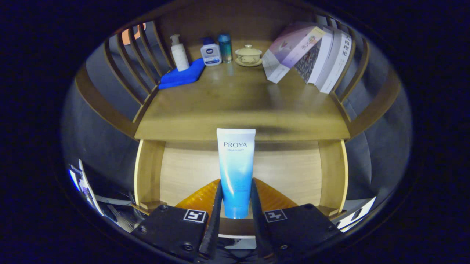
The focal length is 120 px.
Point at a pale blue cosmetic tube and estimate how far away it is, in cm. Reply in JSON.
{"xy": [235, 139], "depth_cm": 11.1}
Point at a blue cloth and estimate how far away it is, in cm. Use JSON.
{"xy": [177, 78], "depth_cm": 27.7}
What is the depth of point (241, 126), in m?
0.210
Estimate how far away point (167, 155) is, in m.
0.302
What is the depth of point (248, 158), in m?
0.113
